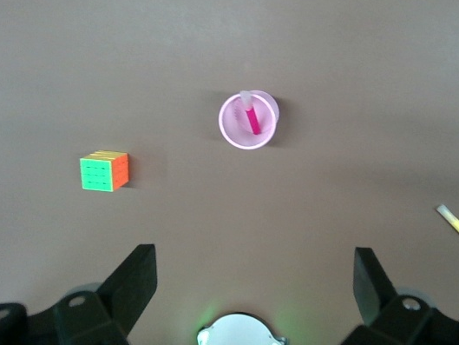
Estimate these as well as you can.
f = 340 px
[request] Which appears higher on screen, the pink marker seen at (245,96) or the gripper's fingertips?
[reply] The pink marker seen at (245,96).
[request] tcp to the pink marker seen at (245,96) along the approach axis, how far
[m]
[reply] 0.355 metres.
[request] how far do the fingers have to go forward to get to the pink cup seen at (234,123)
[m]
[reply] 0.432 metres.
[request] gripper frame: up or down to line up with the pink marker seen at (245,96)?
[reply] Up.
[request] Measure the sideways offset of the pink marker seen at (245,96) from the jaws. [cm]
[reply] 3.7 centimetres left.
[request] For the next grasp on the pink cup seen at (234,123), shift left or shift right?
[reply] Left.
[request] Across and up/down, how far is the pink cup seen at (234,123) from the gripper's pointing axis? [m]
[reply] 0.064 metres left and 0.053 metres up.
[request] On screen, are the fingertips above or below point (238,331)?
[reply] Above.
